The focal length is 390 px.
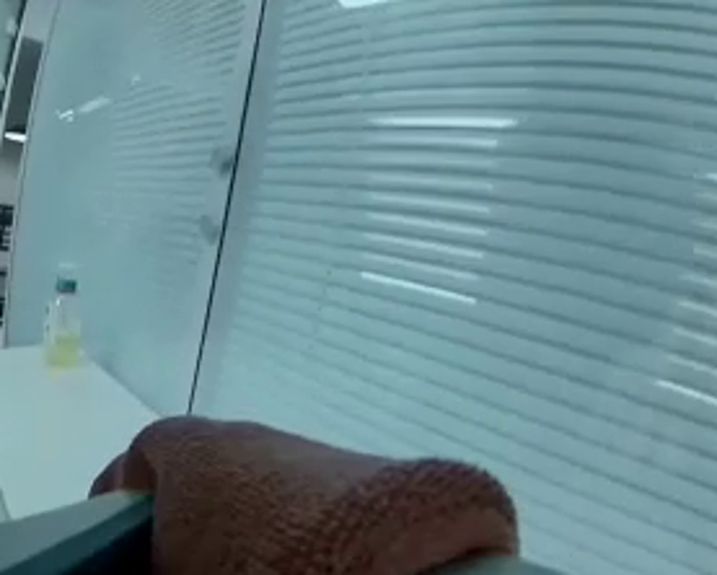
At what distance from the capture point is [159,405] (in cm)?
59.8

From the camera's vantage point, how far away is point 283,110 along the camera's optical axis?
49.5 cm

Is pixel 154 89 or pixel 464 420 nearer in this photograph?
pixel 464 420

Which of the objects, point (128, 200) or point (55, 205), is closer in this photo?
point (128, 200)

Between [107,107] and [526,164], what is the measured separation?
843 millimetres

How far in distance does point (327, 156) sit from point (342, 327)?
20.2 cm

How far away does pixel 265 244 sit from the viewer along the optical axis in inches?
19.90

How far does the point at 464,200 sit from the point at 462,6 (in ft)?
0.703

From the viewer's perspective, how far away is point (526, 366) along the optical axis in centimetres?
35.9

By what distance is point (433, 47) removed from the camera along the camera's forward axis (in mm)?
411

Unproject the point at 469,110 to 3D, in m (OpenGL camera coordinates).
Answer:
(0.118, 0.173, -0.396)

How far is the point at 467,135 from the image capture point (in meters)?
0.397

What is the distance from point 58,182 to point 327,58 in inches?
33.47

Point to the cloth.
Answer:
(311, 540)

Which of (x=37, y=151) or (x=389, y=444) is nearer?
(x=389, y=444)

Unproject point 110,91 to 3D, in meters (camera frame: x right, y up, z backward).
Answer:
(-0.533, 0.471, -0.720)

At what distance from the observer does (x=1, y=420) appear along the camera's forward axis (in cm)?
35.0

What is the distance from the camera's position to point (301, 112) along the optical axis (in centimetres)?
48.4
